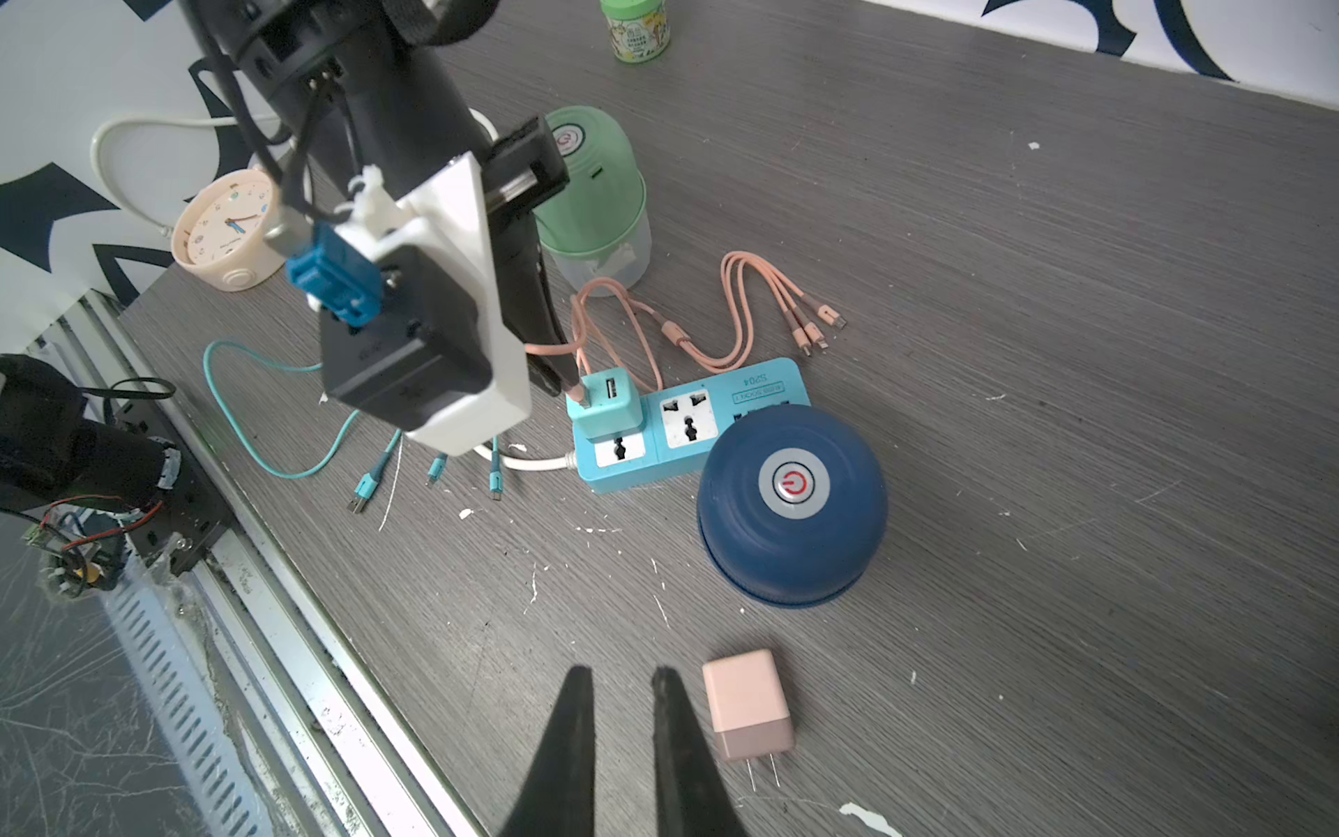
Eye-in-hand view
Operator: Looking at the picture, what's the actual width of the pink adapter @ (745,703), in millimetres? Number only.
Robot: 41
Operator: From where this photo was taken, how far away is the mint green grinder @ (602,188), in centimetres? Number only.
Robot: 30.5
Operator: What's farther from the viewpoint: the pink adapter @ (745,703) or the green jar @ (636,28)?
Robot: green jar
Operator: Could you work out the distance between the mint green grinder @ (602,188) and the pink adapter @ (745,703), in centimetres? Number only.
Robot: 30.0
